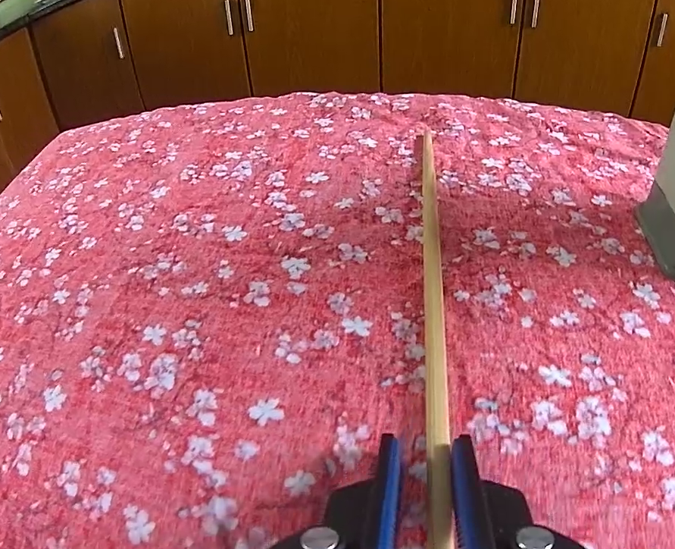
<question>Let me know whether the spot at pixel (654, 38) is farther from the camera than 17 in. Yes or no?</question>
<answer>Yes</answer>
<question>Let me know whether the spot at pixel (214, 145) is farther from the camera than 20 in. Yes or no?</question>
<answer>No</answer>
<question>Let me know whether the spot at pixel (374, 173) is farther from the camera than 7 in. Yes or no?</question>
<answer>Yes</answer>
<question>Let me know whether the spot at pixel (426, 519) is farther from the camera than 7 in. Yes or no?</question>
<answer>No</answer>
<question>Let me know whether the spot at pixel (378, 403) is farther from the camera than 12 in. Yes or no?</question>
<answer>No</answer>
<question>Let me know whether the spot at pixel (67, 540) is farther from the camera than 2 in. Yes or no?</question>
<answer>Yes</answer>
